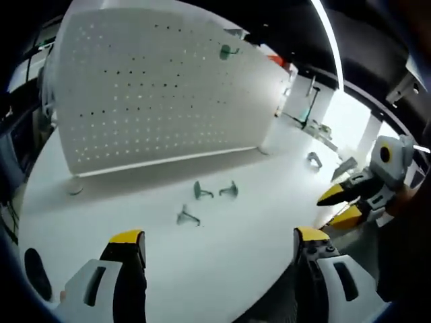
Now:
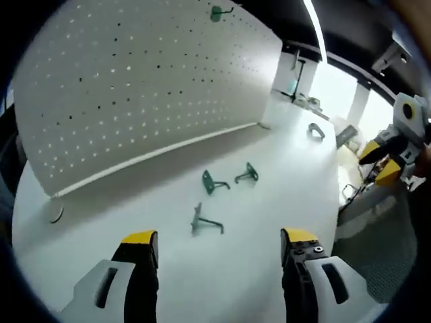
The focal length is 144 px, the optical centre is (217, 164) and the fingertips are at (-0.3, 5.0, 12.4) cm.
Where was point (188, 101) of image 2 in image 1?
[189, 124]
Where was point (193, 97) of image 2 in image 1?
[195, 120]
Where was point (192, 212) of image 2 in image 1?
[181, 207]
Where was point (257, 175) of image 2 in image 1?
[237, 192]
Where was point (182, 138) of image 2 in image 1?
[179, 154]
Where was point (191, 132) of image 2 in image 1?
[187, 149]
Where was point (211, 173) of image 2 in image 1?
[201, 183]
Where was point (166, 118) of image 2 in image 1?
[167, 136]
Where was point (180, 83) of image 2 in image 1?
[185, 109]
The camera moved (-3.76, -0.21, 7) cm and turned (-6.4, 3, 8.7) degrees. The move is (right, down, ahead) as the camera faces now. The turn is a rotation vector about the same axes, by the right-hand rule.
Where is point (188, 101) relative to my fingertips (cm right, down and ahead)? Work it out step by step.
In image 1: (189, 124)
Lens distortion: too large to triangulate
Depth by eye ~ 27.3 cm
Right of the camera ~ -6.1 cm
Down from the camera ~ -13.0 cm
From the fingertips = (right, down, depth) - fingertips = (-6.1, -13.0, 27.3) - (-0.3, 5.0, 12.4) = (-5.8, -18.0, 14.9) cm
Between the fingers? no
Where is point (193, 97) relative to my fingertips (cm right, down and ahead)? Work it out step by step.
In image 1: (195, 120)
Lens distortion: too large to triangulate
Depth by eye ~ 27.4 cm
Right of the camera ~ -5.0 cm
Down from the camera ~ -14.1 cm
From the fingertips = (right, down, depth) - fingertips = (-5.0, -14.1, 27.4) - (-0.3, 5.0, 12.4) = (-4.7, -19.1, 15.0) cm
Between the fingers? no
